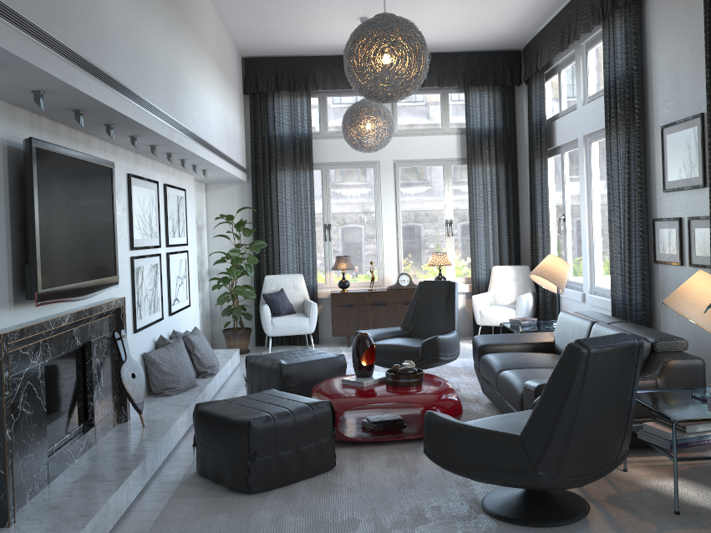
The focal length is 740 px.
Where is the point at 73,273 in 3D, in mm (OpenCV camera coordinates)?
(-1377, 33, 3659)

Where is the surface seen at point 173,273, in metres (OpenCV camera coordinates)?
(-1.53, 0.06, 6.26)

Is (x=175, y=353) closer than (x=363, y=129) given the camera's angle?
Yes

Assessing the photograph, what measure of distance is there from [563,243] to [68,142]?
211 inches

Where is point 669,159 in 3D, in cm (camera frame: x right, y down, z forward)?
(216, -74, 502)

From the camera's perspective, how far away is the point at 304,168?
842cm

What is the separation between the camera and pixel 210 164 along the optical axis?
626 cm

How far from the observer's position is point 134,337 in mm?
5120

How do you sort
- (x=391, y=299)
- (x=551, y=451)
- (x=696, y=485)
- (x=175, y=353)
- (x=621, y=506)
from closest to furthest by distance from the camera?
(x=551, y=451) < (x=621, y=506) < (x=696, y=485) < (x=175, y=353) < (x=391, y=299)

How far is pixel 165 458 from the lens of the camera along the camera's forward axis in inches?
169

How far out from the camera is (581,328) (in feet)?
16.3

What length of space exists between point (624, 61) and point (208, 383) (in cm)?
402

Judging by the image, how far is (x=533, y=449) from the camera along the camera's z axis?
2.94 metres

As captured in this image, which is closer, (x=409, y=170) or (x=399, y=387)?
(x=399, y=387)

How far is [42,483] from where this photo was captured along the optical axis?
3430mm

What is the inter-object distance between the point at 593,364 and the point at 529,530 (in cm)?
79

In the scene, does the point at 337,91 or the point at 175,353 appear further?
the point at 337,91

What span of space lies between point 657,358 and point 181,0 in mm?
3860

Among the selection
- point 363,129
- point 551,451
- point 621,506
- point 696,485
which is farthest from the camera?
point 363,129

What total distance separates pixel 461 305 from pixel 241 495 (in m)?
5.35

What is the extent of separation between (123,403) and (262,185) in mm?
4206

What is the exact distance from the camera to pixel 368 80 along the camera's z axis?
415 cm

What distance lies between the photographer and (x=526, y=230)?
8634 millimetres
